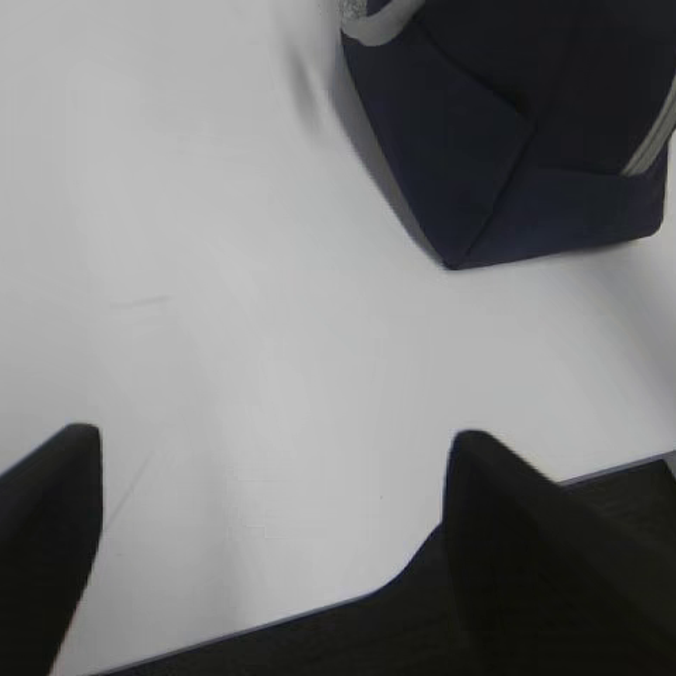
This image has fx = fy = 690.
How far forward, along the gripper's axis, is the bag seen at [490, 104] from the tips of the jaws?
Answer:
0.237 metres.
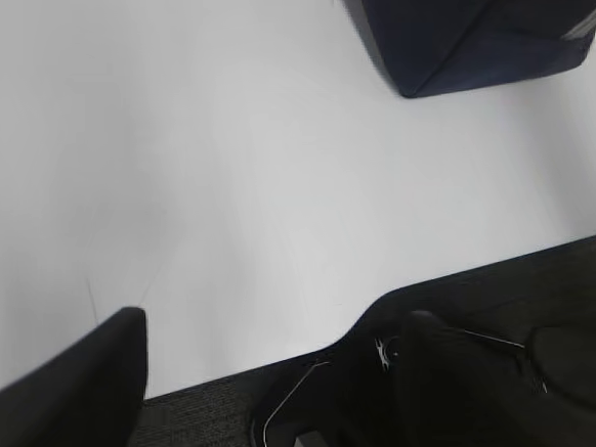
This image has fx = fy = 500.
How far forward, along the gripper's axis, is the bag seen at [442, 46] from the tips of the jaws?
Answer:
0.252 metres.
